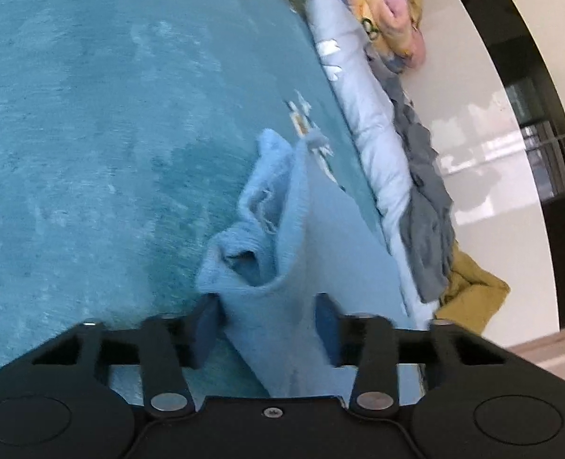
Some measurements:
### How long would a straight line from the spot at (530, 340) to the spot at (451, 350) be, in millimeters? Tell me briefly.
Straight line: 2089 millimetres.

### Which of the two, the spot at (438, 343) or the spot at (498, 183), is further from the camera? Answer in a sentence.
The spot at (498, 183) is further away.

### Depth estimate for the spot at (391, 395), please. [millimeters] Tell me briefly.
Roughly 63 millimetres.

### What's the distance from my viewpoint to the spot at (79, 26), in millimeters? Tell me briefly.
Estimated at 133 millimetres.

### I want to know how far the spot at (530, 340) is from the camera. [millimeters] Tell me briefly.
Roughly 1550 millimetres from the viewpoint.

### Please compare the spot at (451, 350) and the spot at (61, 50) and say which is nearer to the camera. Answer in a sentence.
The spot at (451, 350) is in front.

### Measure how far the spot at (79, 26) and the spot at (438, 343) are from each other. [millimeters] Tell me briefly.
~200 millimetres

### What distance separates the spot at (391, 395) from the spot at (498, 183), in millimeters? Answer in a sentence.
It's about 1835 millimetres.

